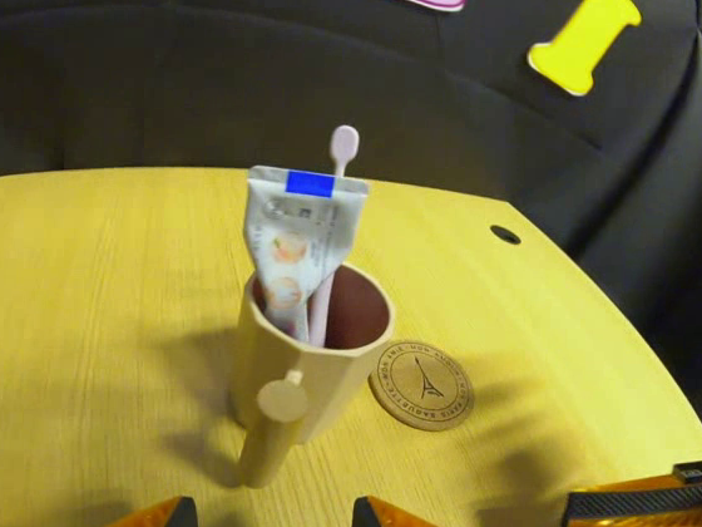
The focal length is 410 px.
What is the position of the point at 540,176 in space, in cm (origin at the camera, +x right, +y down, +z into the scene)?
(36.2, -19.8, 68.9)

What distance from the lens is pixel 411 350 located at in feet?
1.042

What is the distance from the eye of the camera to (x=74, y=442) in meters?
0.166

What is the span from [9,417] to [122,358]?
9.2 centimetres

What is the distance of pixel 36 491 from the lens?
0.130 meters

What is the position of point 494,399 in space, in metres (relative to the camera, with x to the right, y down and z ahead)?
(0.124, 0.121, 0.302)

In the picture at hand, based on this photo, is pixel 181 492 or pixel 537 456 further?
pixel 537 456

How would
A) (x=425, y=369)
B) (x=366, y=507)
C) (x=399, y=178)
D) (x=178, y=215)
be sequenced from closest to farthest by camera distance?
(x=366, y=507) < (x=425, y=369) < (x=178, y=215) < (x=399, y=178)

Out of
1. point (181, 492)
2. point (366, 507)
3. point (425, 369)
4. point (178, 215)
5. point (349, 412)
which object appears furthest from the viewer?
point (178, 215)

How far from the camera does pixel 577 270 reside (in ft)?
2.030

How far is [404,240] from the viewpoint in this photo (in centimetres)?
48.0

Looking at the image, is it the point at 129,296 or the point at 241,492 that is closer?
the point at 241,492

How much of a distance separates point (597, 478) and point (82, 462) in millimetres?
397

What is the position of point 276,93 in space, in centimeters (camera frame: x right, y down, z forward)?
(-7.7, -23.2, 43.4)

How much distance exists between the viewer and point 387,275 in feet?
1.324

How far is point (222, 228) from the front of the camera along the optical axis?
1.293ft

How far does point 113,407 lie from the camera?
195 mm

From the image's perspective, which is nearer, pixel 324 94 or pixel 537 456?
pixel 537 456

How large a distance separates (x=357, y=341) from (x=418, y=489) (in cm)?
11.7

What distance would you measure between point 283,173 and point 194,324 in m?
0.179

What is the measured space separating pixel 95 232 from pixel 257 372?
272mm

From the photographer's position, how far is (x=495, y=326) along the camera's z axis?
0.391m

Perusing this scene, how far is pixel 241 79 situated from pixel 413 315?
1.128 feet
